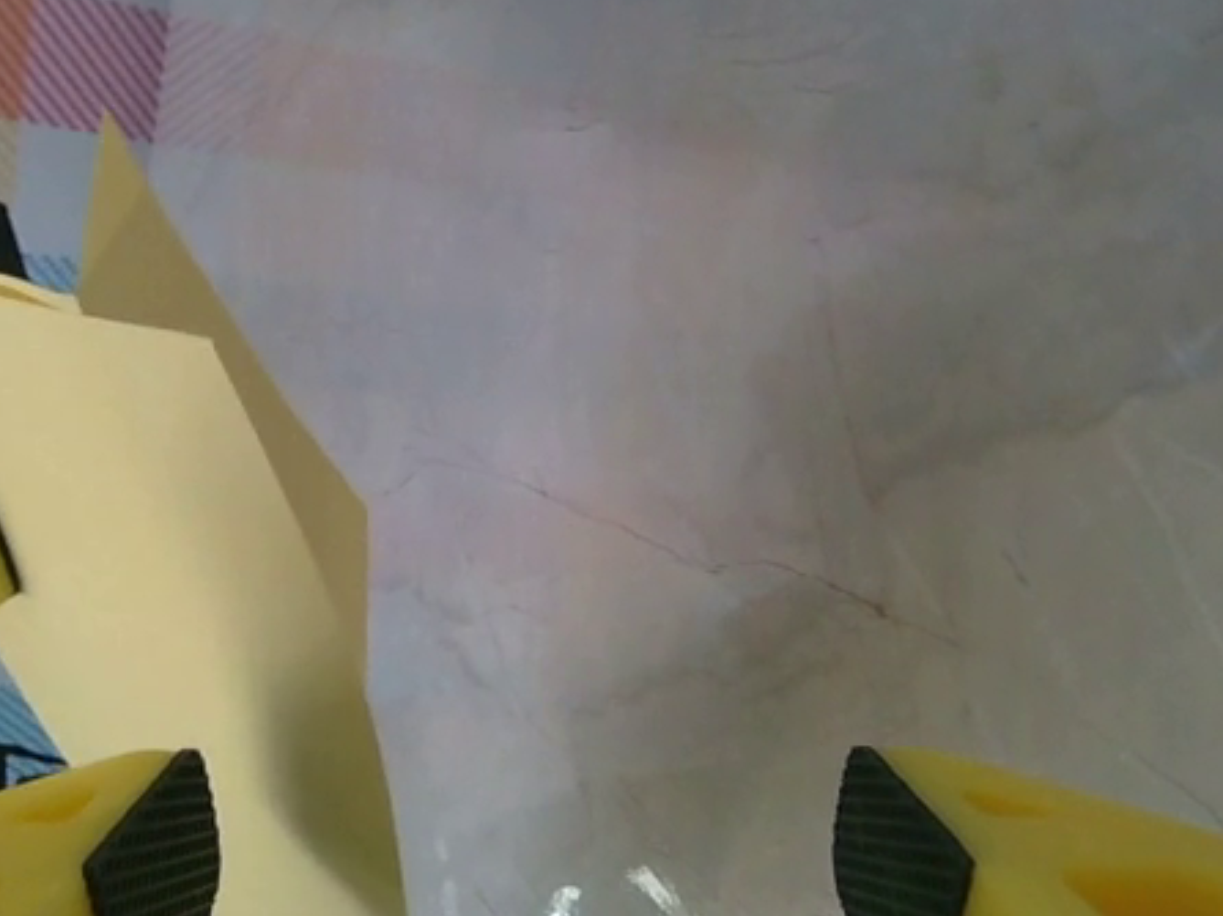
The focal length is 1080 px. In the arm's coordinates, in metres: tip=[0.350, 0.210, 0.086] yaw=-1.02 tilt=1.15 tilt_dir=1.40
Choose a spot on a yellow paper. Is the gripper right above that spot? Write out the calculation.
Yellow paper: at (176, 621)
Where the gripper would land: (1064, 741)
Gap right in the image ≈ -0.024 m
Gap up in the image ≈ 0.016 m
Image right, in the arm's axes = (cos(yaw), sin(yaw)) = (cos(-1.02), sin(-1.02)) = (0.523, -0.852)
Image up, in the arm's axes = (-sin(yaw), cos(yaw)) = (0.852, 0.523)
Move = gap right · image right + gap up · image up = -0.024 · (0.523, -0.852) + 0.016 · (0.852, 0.523) = (0.001, 0.029) m
Target = tip + move = (0.350, 0.210) + (0.001, 0.029) = (0.351, 0.239) m
Distance to move = √(0.001² + 0.029²) = 0.029 m
Lined up (within 0.02 m)? 0.029 ≥ 0.02, so no
